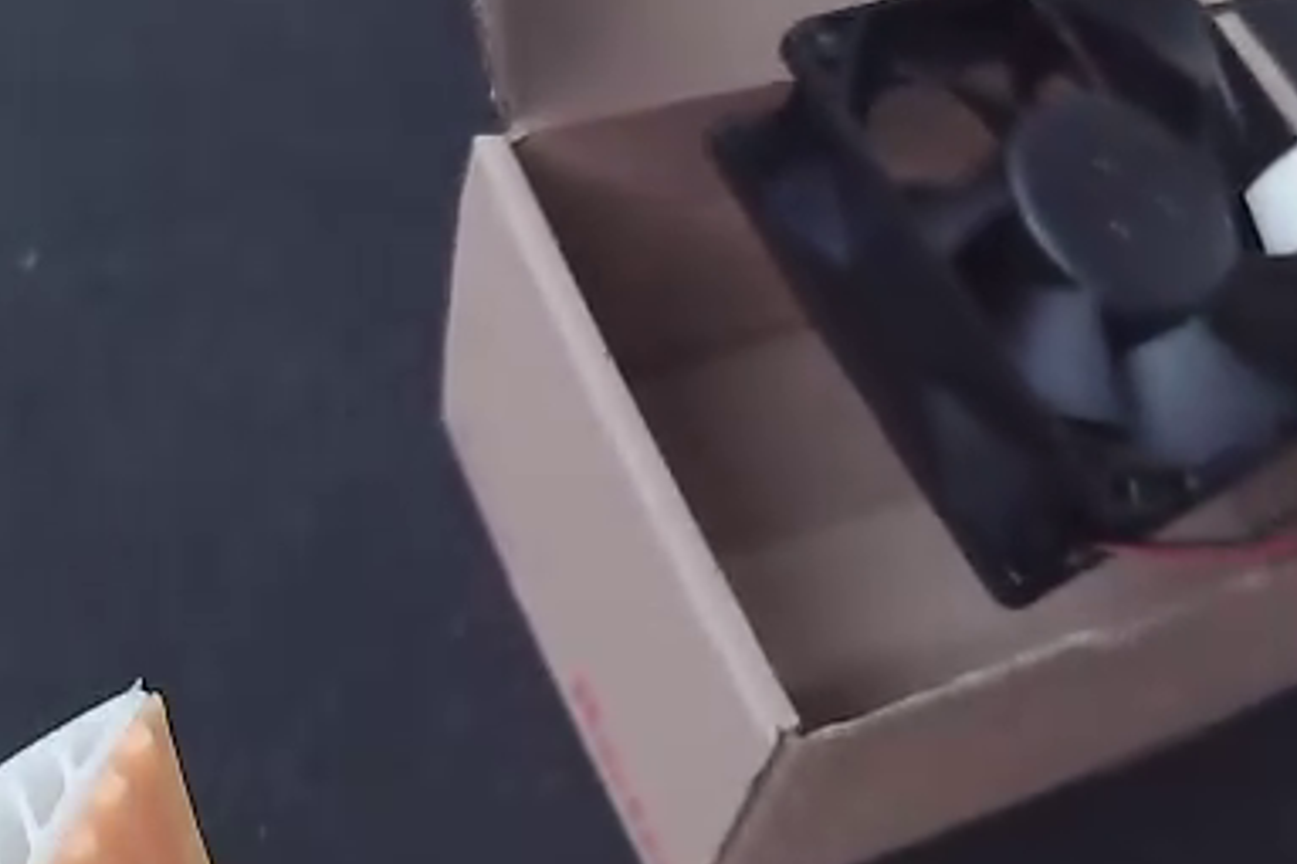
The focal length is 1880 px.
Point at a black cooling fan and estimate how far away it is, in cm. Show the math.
Position in the image: (1092, 421)
Opposite edges: (903, 1), (1224, 483)
Apparent size = √((1224 − 903)² + (483 − 1)²) = 579 px
Actual size ≈ 9.2 cm
Distance from the camera = focal length × actual size ÷ apparent size = 1880 × 9.2 ÷ 579 = 29.9 cm
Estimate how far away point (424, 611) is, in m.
0.367
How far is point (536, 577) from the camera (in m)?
0.360
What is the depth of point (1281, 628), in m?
0.361
